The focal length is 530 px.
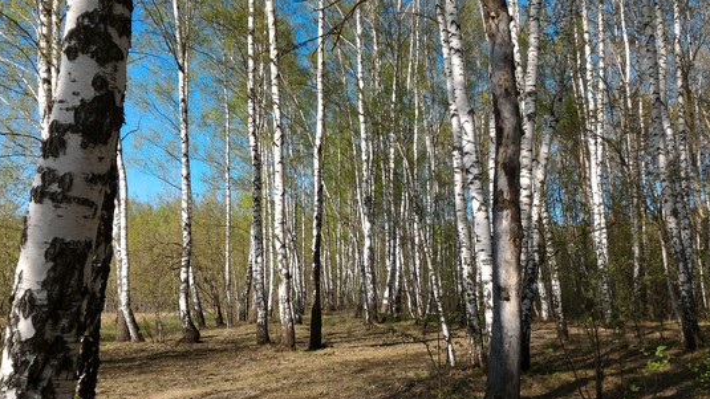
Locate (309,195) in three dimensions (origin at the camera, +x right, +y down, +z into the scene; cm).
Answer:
(-229, -20, 2711)

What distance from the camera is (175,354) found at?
11477 mm

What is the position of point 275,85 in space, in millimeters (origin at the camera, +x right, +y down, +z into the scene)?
(-1561, -2240, 10465)

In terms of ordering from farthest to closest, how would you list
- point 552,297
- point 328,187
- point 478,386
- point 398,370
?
1. point 328,187
2. point 552,297
3. point 398,370
4. point 478,386

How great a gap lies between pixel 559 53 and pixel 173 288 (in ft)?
40.6

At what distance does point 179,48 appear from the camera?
512 inches

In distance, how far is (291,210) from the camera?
2362 centimetres

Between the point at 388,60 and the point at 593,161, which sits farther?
the point at 388,60

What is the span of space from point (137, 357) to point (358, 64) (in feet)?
28.5

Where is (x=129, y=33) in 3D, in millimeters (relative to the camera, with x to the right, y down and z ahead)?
(-1161, -854, 2745)

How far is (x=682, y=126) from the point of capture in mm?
10251

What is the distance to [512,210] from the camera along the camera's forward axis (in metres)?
3.94

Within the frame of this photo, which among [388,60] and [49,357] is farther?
[388,60]

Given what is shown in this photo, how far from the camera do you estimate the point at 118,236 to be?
14.3m

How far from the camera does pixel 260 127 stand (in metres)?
16.6

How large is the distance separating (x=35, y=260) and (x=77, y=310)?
0.28m

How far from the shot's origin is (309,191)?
2675 cm

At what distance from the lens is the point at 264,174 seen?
2292 centimetres

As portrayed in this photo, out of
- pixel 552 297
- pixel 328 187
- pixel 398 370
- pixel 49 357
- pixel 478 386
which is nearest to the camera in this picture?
pixel 49 357

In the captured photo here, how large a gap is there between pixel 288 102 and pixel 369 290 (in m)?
7.99

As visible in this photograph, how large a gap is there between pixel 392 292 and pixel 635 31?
1090 centimetres

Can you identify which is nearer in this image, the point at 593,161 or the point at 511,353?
the point at 511,353

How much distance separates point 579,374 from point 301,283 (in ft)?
51.9
